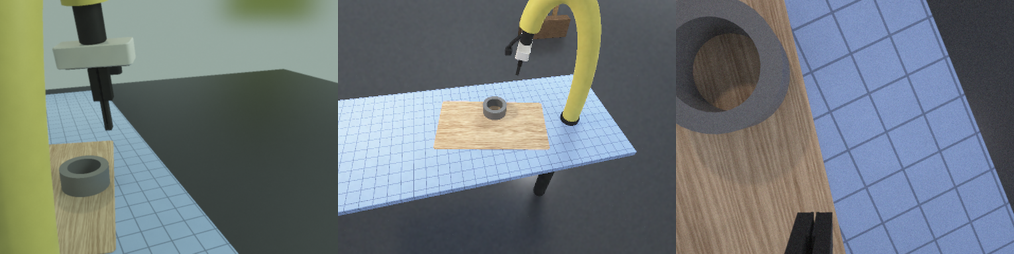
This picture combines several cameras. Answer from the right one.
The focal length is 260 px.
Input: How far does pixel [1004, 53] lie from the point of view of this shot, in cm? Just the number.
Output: 114.3
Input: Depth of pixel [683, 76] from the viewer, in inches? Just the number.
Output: 9.2
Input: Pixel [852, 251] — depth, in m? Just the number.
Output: 0.283
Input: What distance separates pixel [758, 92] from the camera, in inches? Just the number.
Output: 8.3
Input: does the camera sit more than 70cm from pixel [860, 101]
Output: No.
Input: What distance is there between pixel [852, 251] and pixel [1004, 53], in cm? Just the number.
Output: 119.3
